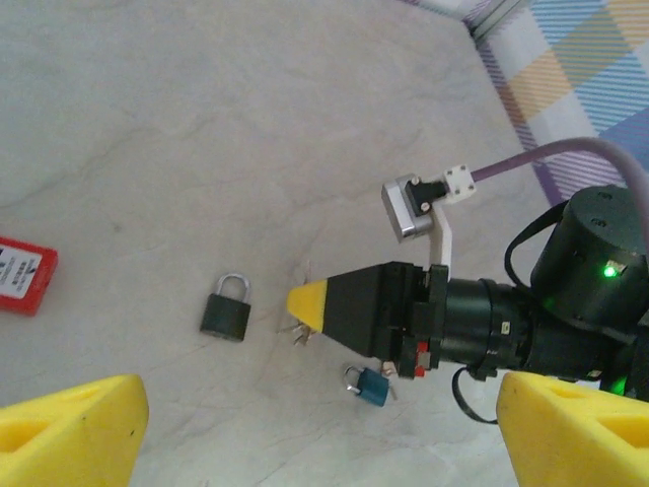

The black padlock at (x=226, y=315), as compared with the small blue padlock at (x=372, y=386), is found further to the left in the image.
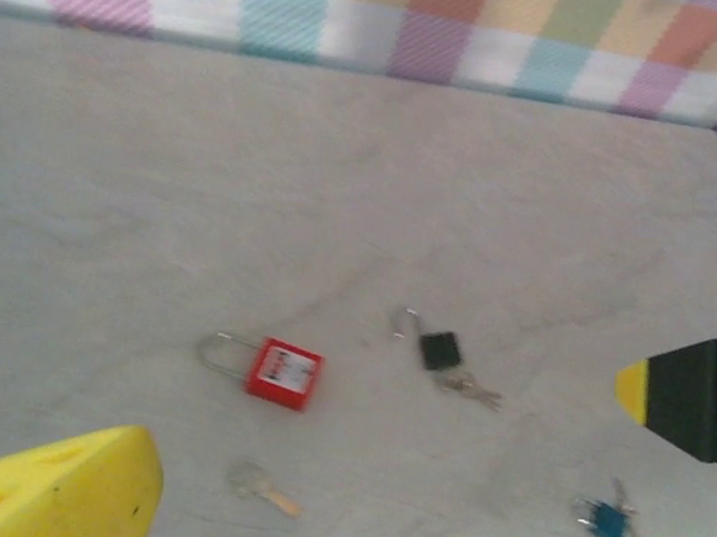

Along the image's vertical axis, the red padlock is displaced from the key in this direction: up.
